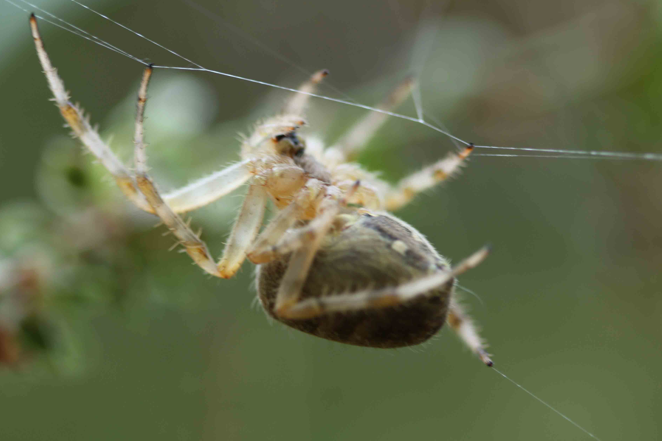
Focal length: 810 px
Give me the longest visible dimension of the spider @ (308, 228).
A. 0.013m
B. 0.025m
Answer: B
Report the depth value at the spider @ (308, 228).
A. 0.035m
B. 0.053m
Answer: A
Teleop here, how wide is the spider @ (308, 228) so I can set the jaws? (in m)
Answer: 0.012m
